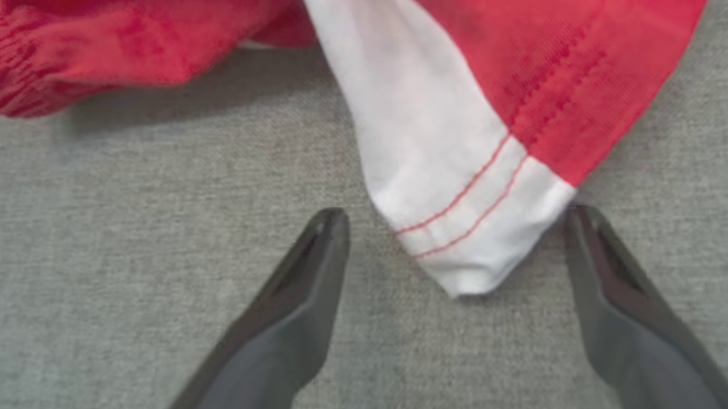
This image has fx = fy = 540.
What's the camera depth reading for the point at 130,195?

roughly 139mm

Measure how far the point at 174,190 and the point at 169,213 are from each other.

roughly 6mm

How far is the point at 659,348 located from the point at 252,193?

roughly 90mm

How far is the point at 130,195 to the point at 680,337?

roughly 123mm

